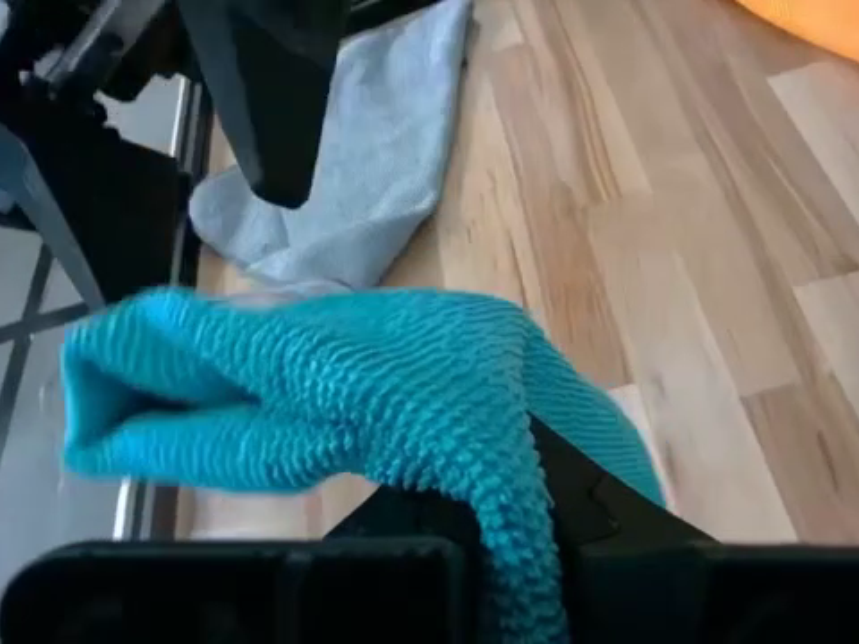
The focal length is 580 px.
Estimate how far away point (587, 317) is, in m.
0.320
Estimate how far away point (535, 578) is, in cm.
6.3
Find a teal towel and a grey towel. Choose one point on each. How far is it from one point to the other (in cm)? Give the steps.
Teal towel: pixel (312, 403), depth ≈ 8.4 cm
Grey towel: pixel (355, 152), depth ≈ 42.7 cm
Gap across the image ≈ 14.7 cm
Depth gap = 42.7 − 8.4 = 34.3 cm
Total distance = √(gap across the image² + depth gap²) = √(14.7² + 34.3²) = 37.3 cm
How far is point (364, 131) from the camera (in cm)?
43.4
